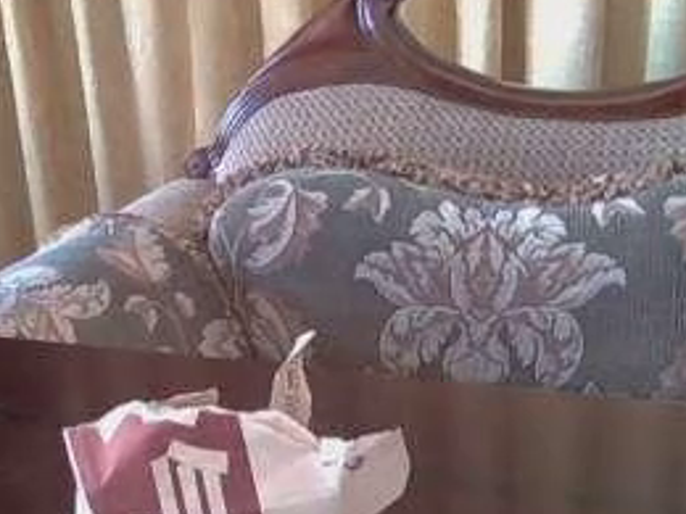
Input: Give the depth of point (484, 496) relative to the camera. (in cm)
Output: 33.1 centimetres, roughly.
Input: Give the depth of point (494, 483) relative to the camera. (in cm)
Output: 33.8 centimetres, roughly.
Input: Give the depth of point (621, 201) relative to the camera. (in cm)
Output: 132.9 centimetres, roughly.
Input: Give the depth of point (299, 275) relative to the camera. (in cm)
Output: 138.0 centimetres, roughly.
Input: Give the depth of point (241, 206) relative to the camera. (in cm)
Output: 143.1 centimetres, roughly.
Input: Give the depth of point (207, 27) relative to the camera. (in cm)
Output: 228.9 centimetres, roughly.
